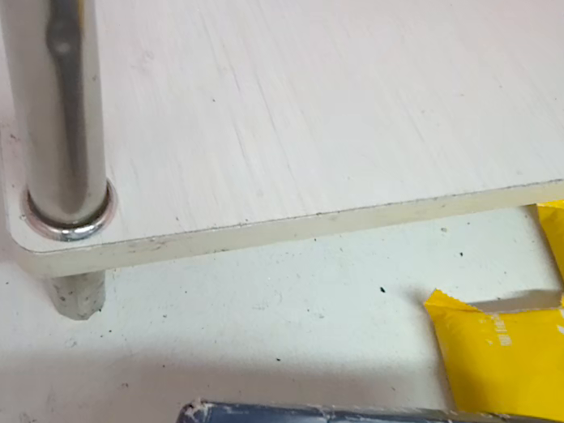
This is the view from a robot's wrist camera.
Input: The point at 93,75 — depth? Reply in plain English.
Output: It's 0.143 m away.
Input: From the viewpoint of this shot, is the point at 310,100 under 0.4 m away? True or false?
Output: True.
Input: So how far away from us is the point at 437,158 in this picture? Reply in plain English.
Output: Depth: 0.247 m.
